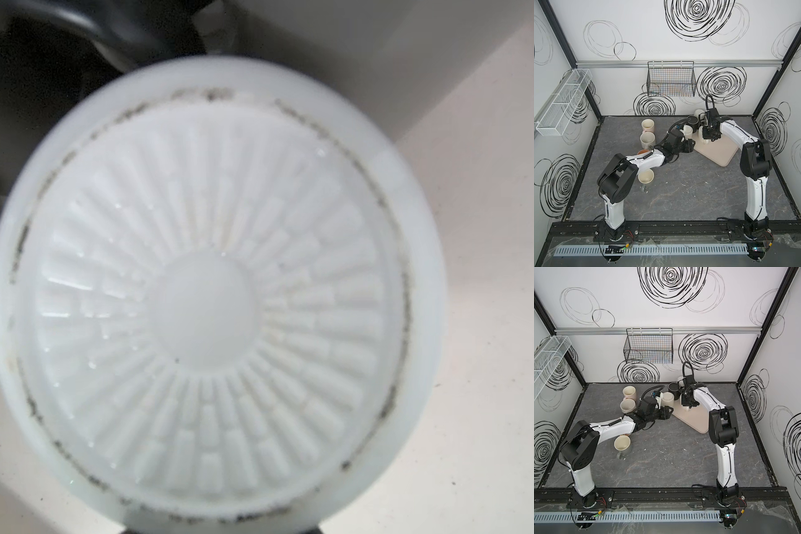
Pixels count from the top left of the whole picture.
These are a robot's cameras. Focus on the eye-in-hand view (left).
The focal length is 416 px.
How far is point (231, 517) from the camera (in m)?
0.074
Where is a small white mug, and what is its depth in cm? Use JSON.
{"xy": [213, 300], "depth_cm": 7.6}
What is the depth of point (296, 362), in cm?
7.5
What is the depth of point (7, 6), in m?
0.080
